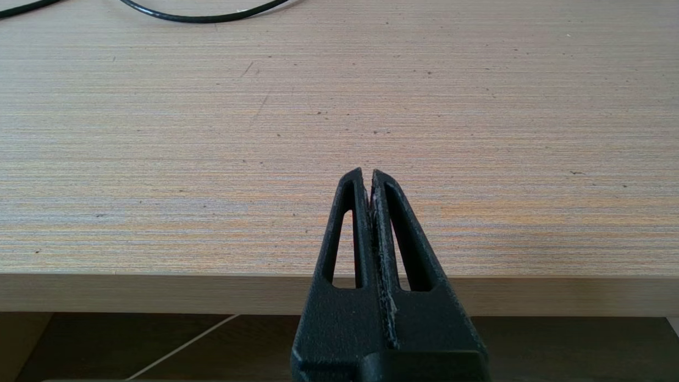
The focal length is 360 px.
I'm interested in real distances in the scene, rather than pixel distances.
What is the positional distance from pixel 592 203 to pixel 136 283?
0.231 metres

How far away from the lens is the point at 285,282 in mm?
163

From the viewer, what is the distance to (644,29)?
1.052 ft

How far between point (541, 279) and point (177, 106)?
23.4 centimetres

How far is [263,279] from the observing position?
162 mm

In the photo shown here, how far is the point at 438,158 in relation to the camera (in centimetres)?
20.7

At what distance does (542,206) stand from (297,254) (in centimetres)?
12.8

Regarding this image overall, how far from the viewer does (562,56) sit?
0.922 feet

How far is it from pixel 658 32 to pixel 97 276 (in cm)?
45.4

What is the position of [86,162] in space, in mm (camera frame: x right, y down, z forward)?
(-147, -16, 207)

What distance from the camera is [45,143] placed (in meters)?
0.218

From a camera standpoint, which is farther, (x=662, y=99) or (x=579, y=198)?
(x=662, y=99)

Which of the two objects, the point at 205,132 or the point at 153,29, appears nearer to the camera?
the point at 205,132

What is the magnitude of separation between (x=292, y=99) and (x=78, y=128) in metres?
0.137

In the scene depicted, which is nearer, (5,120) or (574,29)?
(5,120)

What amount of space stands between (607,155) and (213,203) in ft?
0.735

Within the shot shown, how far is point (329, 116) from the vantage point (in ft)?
0.754

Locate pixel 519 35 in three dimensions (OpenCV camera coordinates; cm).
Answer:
(14.9, -12.9, 30.1)

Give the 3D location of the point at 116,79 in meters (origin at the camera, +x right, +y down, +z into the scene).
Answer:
(-0.162, -0.080, 0.259)

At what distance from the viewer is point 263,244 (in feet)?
0.559

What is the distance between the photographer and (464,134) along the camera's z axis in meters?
0.219
